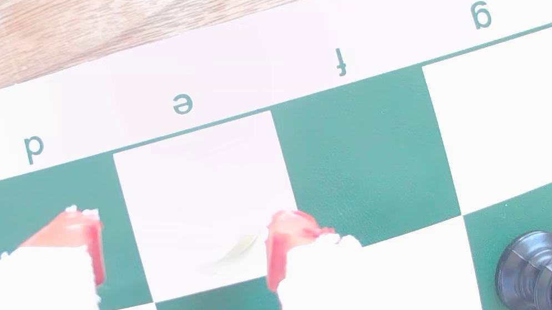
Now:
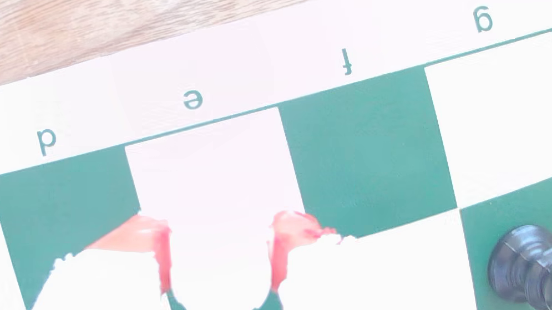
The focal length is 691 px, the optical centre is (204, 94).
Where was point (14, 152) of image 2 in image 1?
[1, 161]
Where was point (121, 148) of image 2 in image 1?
[110, 155]
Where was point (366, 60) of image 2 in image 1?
[362, 59]
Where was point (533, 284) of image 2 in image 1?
[543, 292]
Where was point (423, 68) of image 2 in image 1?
[420, 67]
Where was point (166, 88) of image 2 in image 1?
[156, 92]
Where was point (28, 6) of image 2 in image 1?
[16, 11]
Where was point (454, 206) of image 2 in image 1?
[458, 212]
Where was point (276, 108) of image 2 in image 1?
[269, 111]
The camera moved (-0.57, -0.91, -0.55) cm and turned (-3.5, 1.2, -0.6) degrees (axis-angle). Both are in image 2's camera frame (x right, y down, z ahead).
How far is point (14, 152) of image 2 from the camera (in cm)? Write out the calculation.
Match in image 1: (1, 161)
Lens distortion: too large to triangulate
Depth by eye ≈ 16.7 cm
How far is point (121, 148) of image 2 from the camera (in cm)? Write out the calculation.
Match in image 1: (110, 155)
Lens distortion: small
Corrected for the turn = (110, 155) rotated by (3.5, -1.2, 0.6) degrees = (95, 112)
Shift in y = 112 - 148 = -36 px
Pixels from centre = 112 - 94 = 18 px
Depth = (focal length × move down - pixels from centre × move ahead) / shift = (691 × (-0.91) - 18 × (-0.55)) / (-36) = (-628.81 - (-9.9)) / (-36) = -618.91 / (-36) = 17.2 cm
